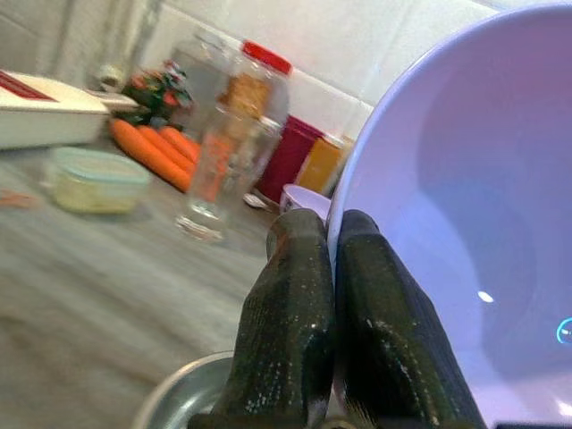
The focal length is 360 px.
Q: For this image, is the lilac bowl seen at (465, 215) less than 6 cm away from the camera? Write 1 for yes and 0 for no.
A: 0
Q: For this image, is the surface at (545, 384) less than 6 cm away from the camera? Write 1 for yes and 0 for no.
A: 0
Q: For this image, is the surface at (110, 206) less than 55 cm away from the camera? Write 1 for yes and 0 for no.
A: 1
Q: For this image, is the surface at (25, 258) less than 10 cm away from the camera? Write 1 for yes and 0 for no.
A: 0
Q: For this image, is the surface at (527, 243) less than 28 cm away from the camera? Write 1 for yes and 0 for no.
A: 1
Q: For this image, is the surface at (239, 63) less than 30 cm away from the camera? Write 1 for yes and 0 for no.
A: 0
